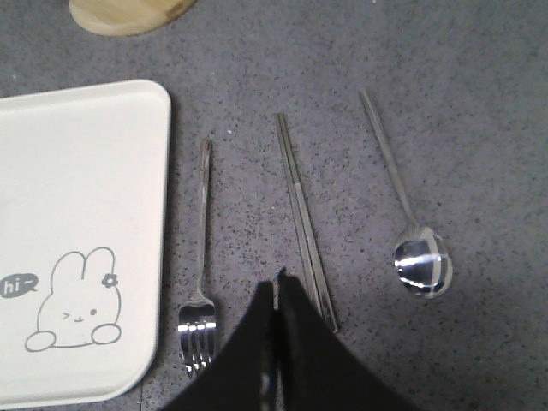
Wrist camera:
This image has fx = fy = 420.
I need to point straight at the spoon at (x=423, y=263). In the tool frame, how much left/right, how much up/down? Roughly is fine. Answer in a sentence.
The sideways and vertical offset from the gripper's axis to the spoon at (x=423, y=263) is 10 cm to the right and 7 cm down.
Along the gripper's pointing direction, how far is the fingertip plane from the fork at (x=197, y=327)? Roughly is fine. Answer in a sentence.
For the fingertips to be even with the fork at (x=197, y=327), the arm must advance 13 cm.
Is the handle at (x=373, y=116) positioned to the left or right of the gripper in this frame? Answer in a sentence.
The handle at (x=373, y=116) is positioned to the gripper's right.
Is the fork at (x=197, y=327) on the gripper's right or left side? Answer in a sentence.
Horizontally, the fork at (x=197, y=327) is offset from the gripper to the left.
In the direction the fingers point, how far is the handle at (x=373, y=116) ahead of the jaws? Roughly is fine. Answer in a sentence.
The along-axis distance from the fingertips to the handle at (x=373, y=116) works out to 25 cm.
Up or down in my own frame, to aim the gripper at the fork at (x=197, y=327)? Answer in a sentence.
In gripper coordinates, the vertical direction toward the fork at (x=197, y=327) is down.
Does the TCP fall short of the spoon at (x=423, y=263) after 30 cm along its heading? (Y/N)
N
